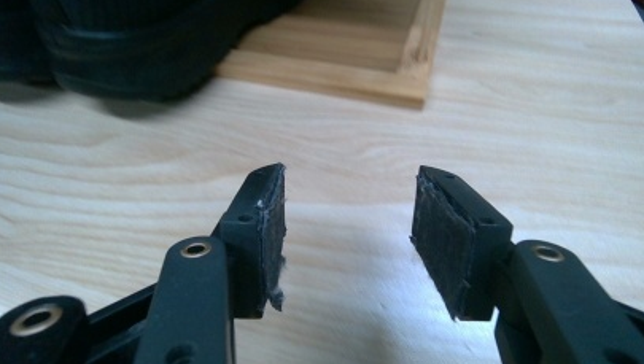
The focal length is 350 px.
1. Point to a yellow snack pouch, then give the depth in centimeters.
Not found
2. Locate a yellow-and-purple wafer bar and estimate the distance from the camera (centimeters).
Can't see any yellow-and-purple wafer bar
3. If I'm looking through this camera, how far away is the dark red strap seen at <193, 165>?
No dark red strap visible
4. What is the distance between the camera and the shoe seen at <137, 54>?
18.3 centimetres
